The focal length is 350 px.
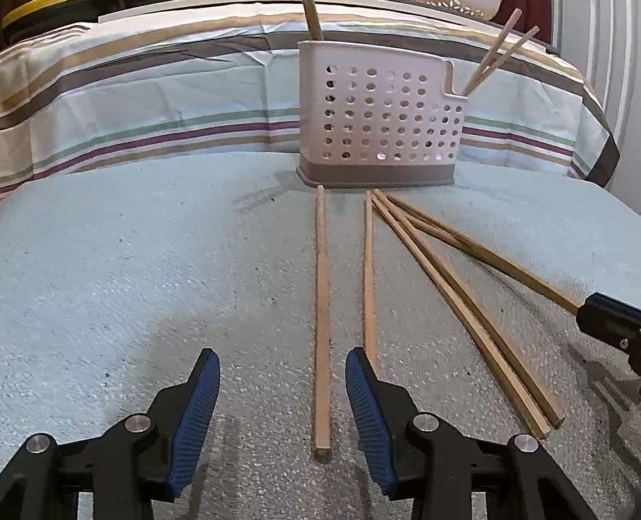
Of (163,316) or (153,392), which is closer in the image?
(153,392)

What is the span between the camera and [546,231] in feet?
0.999

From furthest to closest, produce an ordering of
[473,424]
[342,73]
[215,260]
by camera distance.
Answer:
[342,73] > [215,260] > [473,424]

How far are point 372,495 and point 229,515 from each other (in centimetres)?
5.4

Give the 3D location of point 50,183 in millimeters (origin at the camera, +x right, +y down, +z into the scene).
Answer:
(-358, -108, 353)

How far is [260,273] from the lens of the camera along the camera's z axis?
0.714 ft

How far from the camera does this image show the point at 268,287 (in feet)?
0.680

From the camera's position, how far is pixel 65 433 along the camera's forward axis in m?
0.108

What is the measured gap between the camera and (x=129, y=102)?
0.445 metres

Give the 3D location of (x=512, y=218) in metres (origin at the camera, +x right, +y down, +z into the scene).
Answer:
(0.202, -0.045, 0.321)

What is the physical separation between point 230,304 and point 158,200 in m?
0.173

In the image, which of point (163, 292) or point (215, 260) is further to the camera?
point (215, 260)

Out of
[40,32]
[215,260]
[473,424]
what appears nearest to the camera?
[473,424]

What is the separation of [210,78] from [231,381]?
462 millimetres

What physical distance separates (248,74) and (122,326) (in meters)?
0.426

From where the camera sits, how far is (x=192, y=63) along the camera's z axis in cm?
43.1

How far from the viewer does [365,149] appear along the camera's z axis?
0.335 m

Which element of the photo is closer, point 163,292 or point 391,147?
point 163,292

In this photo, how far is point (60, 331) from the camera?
0.517 feet

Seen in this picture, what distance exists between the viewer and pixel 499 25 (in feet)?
1.694

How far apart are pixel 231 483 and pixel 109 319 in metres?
0.121

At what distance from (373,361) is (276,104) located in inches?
17.35

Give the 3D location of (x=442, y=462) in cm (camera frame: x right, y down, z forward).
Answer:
(2.8, 4.4, 6.3)
